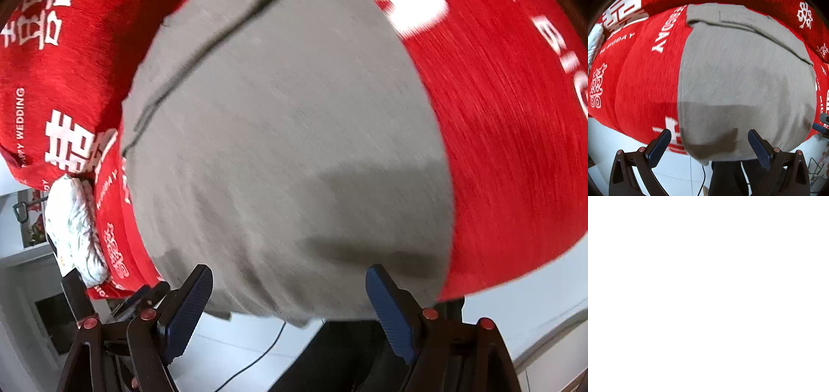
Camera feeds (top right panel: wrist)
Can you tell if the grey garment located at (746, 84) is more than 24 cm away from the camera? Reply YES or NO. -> NO.
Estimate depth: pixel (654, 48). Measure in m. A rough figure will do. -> Approximately 0.16 m.
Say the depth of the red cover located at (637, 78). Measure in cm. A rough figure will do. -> 16 cm or so.
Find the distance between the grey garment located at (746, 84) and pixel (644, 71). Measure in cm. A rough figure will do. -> I'd say 20 cm.
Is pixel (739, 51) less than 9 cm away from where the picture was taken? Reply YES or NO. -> NO.
